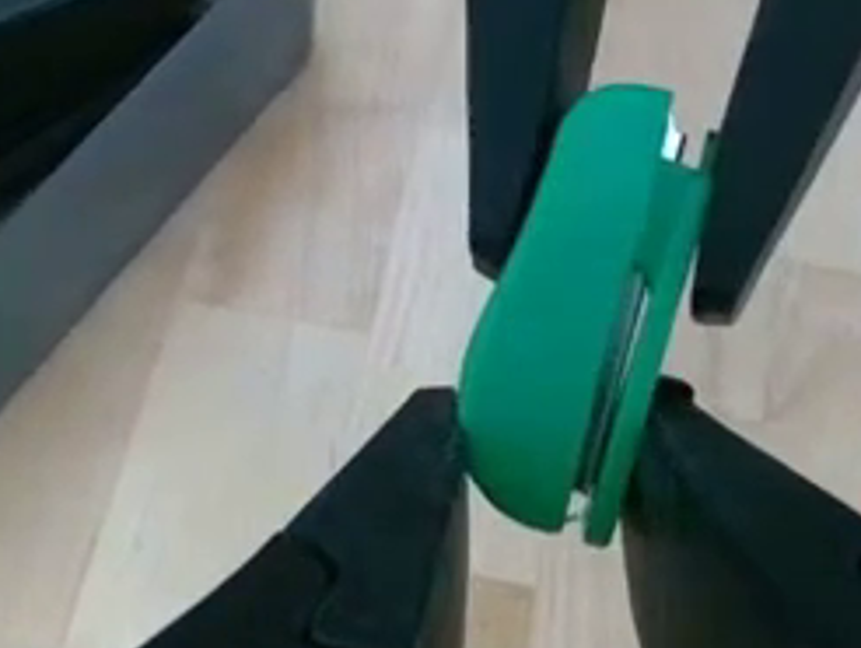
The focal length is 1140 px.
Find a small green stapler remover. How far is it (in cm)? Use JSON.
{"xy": [572, 302], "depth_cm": 9.3}
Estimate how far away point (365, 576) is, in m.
0.068
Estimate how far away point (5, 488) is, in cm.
24.7
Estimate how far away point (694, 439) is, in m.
0.091
